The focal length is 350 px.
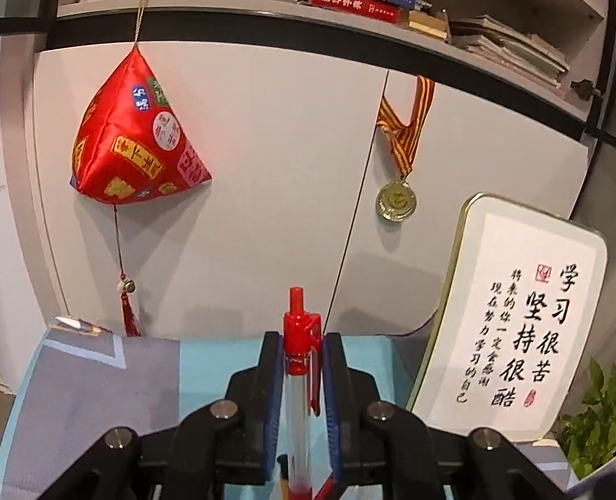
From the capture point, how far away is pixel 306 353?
0.113 metres

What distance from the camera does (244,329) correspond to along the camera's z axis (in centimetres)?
64.0

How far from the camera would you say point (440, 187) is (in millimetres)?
544

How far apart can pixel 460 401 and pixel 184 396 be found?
0.264 meters

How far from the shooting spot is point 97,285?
533 millimetres

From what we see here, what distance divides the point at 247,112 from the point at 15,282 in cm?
48.0

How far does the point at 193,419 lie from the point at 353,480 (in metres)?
0.040

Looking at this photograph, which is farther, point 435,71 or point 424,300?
point 424,300

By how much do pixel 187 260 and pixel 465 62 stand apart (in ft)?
1.827

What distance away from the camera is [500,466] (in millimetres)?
53

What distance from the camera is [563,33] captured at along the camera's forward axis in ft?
1.758

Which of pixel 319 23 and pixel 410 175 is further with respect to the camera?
pixel 410 175

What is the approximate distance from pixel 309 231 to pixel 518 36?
1.963ft

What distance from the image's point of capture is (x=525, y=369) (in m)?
0.279

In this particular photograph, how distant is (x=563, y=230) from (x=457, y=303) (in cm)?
13.5

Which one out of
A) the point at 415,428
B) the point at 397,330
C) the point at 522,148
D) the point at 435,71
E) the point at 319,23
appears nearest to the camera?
the point at 415,428

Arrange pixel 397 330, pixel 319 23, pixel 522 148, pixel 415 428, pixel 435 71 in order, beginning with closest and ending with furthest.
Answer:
pixel 415 428 → pixel 319 23 → pixel 435 71 → pixel 522 148 → pixel 397 330

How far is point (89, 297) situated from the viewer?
544 mm

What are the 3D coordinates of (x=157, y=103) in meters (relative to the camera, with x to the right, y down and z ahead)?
(-0.173, -0.170, 0.346)

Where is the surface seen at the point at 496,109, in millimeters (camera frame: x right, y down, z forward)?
(317, -238, 485)

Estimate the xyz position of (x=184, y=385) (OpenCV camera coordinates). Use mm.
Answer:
(-122, 133, 305)

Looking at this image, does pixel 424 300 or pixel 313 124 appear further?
pixel 424 300

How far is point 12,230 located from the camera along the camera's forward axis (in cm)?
38.5
